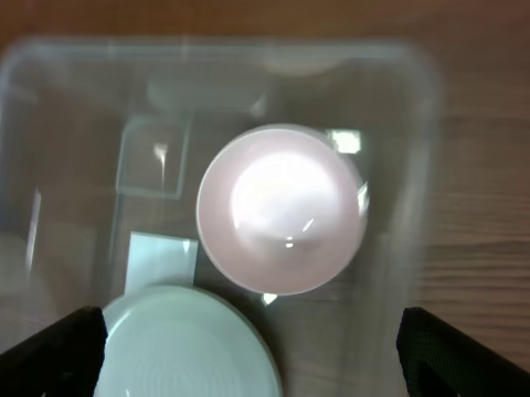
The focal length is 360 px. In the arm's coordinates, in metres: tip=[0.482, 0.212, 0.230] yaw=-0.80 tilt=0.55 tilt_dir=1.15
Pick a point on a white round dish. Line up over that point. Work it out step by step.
White round dish: at (279, 220)
Spot straight below the gripper: (299, 265)
Offset right in the image ≈ -0.014 m
Offset up in the image ≈ 0.032 m
Image right, in the arm's axes = (cos(yaw), sin(yaw)) = (cos(-0.80), sin(-0.80)) = (0.697, -0.717)
Image up, in the arm's axes = (-sin(yaw), cos(yaw)) = (0.717, 0.697)
Move = offset right · image right + offset up · image up = -0.014 · (0.697, -0.717) + 0.032 · (0.717, 0.697) = (0.013, 0.032) m
Goal = tip + move = (0.482, 0.212) + (0.013, 0.032) = (0.495, 0.244) m
Length of the move = √(0.013² + 0.032²) = 0.035 m
Lined up before moving (within 0.02 m)? 0.035 ≥ 0.02, so no
